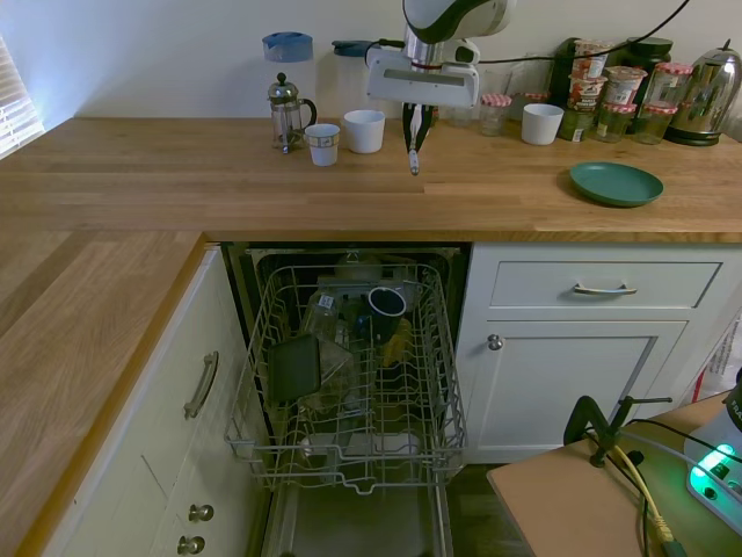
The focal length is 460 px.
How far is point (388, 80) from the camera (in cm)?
78.3
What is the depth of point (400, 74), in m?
0.778
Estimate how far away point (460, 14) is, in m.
0.574
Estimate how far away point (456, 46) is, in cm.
73.0
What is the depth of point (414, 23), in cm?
61.0
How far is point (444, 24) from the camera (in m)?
0.590
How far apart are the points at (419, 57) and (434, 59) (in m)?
0.025
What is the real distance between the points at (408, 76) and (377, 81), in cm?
5.4
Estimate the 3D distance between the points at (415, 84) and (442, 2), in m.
0.212
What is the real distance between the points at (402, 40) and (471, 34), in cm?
14.6
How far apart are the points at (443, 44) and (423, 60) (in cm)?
3.8
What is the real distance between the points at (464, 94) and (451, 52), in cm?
7.9
